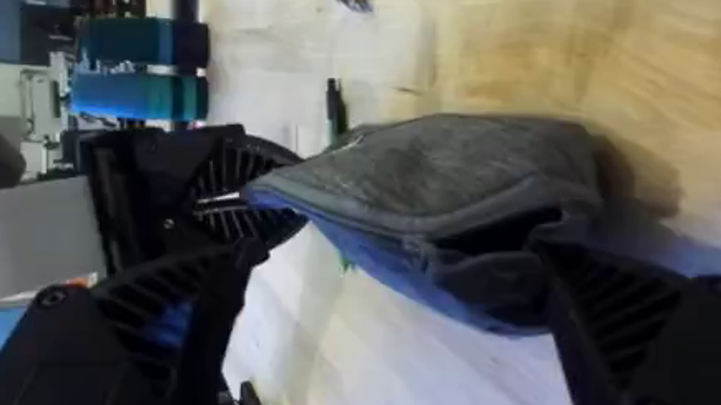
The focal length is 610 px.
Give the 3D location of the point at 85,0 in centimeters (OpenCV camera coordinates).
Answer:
(-237.9, -175.5, 535.5)

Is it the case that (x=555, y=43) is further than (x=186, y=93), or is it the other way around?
(x=186, y=93)

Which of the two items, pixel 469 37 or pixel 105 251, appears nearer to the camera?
pixel 469 37

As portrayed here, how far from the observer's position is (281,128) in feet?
2.03

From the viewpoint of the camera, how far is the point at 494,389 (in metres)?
0.29

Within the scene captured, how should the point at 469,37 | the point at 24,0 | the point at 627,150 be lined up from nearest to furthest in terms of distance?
1. the point at 627,150
2. the point at 469,37
3. the point at 24,0

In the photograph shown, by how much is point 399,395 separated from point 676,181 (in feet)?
0.80

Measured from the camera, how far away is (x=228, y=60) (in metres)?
0.84

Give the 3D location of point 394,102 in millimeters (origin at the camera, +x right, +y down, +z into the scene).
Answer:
(22, -64, 385)

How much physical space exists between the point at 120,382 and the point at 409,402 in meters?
0.28

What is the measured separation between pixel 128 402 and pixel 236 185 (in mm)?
242

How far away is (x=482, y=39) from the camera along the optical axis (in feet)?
0.97

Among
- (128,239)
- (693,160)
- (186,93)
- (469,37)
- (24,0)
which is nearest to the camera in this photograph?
(693,160)

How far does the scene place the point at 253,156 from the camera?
0.34 m

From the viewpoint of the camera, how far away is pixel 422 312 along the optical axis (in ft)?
1.18

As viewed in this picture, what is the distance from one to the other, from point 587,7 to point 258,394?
61.5 centimetres

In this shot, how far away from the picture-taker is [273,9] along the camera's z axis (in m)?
0.64

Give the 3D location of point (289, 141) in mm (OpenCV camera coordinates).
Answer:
(-68, -59, 595)

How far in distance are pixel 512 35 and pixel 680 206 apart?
116mm

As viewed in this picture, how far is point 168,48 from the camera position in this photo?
97.8cm

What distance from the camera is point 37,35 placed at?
17.401 feet

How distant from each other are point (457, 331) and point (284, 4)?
1.317ft

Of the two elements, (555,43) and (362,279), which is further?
(362,279)
